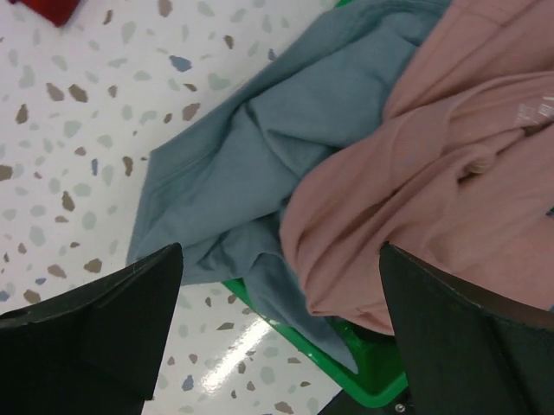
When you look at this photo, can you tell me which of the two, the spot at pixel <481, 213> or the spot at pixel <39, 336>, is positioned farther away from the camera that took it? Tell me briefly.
The spot at pixel <481, 213>, I'd say.
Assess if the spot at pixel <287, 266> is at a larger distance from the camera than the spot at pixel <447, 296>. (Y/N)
Y.
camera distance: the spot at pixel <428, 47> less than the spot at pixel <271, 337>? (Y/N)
Y.
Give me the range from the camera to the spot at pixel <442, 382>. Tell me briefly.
9.3 cm, roughly.
